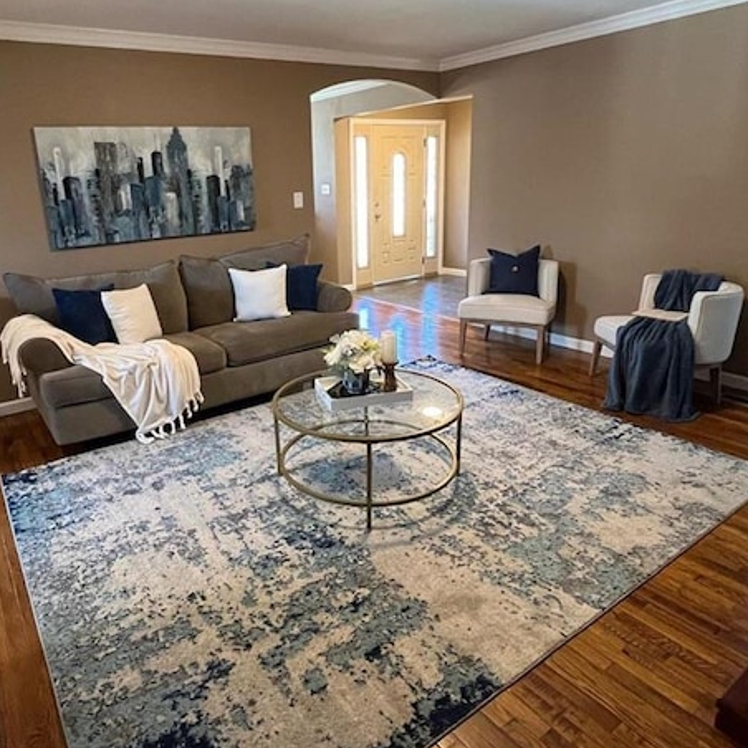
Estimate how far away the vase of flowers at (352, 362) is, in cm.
258.4
